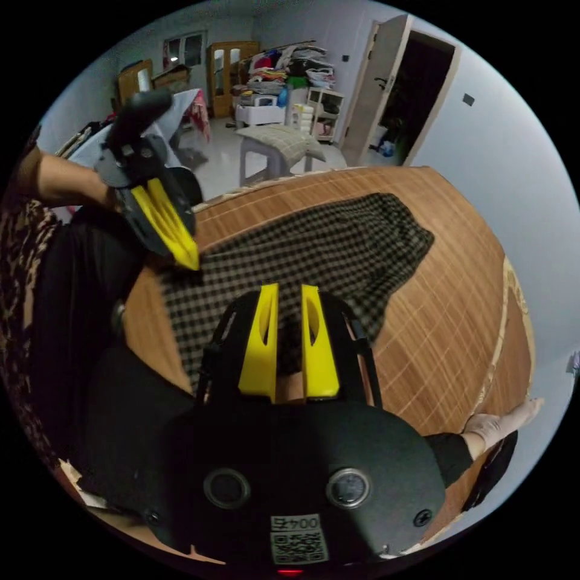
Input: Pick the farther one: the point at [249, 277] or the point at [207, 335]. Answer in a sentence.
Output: Between the point at [207, 335] and the point at [249, 277], the one that lies farther from the camera is the point at [249, 277].
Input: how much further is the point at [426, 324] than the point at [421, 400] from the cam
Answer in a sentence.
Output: Seen from the camera, the point at [426, 324] lies further off than the point at [421, 400] by about 73 mm.
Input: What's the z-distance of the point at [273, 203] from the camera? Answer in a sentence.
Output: From where the picture was taken, the point at [273, 203] is about 430 mm away.
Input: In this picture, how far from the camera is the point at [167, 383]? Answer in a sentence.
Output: The point at [167, 383] lies at roughly 246 mm from the camera.
